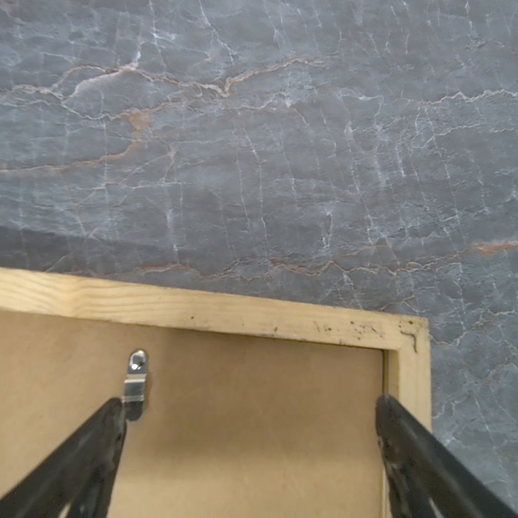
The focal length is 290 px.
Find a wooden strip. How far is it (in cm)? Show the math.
Pixel: (167, 303)
Edge pixels: (122, 322), (127, 283)
Span in the image = √((127 - 122)² + (322 - 283)²) = 39 px
Actual span ≈ 1.4 cm
Depth = focal length · actual span / span in the image = 290 · 1.4 / 39 = 10.4 cm
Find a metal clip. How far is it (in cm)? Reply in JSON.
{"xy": [138, 358], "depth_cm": 11.9}
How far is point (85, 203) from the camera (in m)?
0.135
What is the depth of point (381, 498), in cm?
12.6
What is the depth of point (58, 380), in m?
0.114
